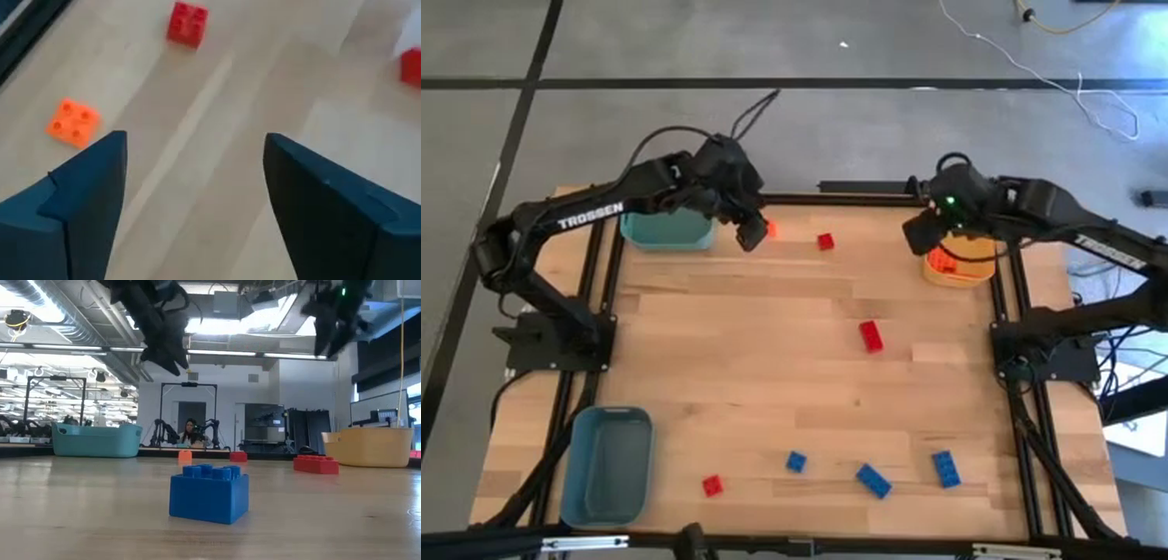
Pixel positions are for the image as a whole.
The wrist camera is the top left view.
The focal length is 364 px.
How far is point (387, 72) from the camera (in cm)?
35.5
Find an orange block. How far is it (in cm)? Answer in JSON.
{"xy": [74, 121], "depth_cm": 29.4}
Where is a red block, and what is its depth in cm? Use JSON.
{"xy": [187, 24], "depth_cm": 33.2}
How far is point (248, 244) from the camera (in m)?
0.294
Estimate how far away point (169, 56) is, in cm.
34.0
